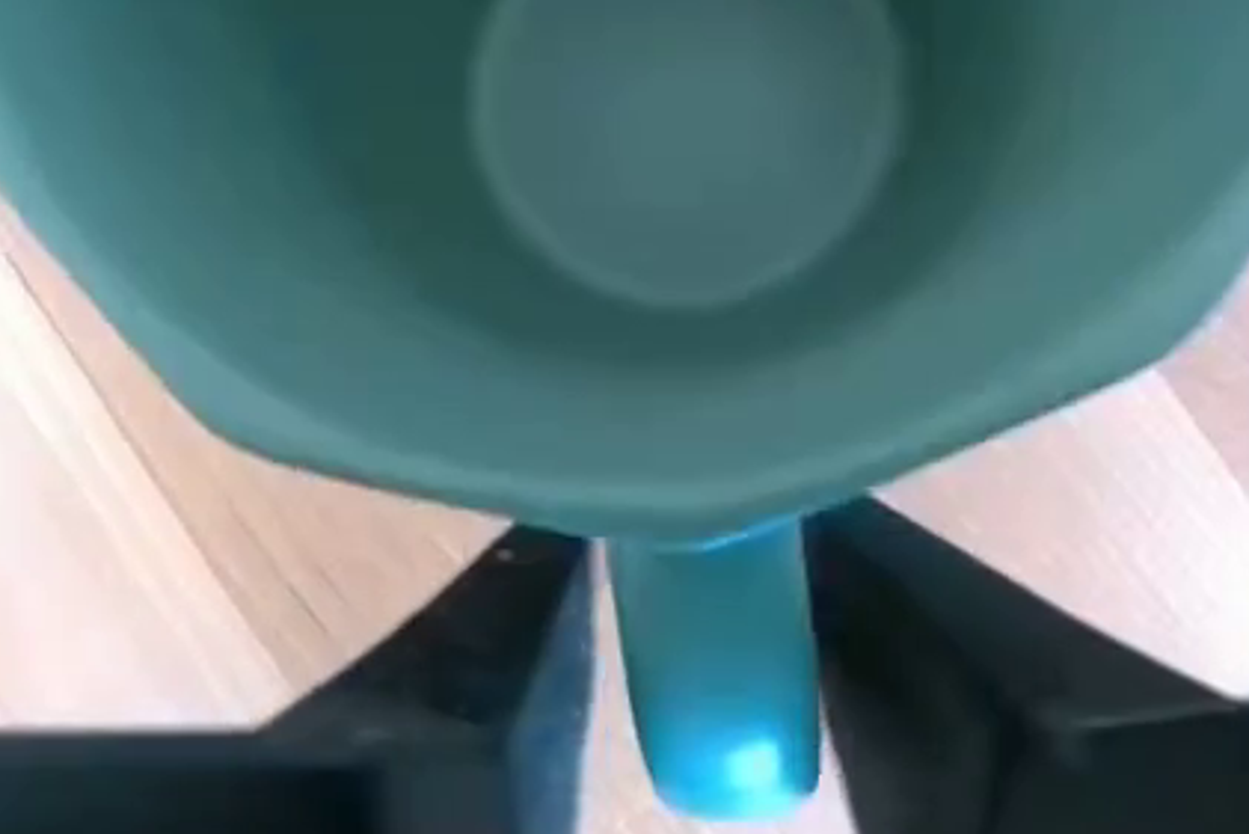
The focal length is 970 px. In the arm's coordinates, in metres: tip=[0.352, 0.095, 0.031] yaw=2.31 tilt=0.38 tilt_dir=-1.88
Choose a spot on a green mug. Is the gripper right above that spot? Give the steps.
Green mug: pixel (621, 167)
Going straight down, the gripper lands at: (697, 526)
Offset right in the picture ≈ -0.013 m
Offset up in the picture ≈ 0.044 m
Picture right, in the arm's axes = (cos(yaw), sin(yaw)) = (cos(2.31), sin(2.31)) = (-0.674, 0.739)
Picture up, in the arm's axes = (-sin(yaw), cos(yaw)) = (-0.739, -0.674)
Move = offset right × picture right + offset up × picture up = -0.013 × (-0.674, 0.739) + 0.044 × (-0.739, -0.674) = (-0.024, -0.039) m
Target = tip + move = (0.352, 0.095) + (-0.024, -0.039) = (0.328, 0.056) m
Length of the move = √((-0.024)² + (-0.039)²) = 0.046 m
Lined up (within 0.02 m)? 0.046 ≥ 0.02, so no
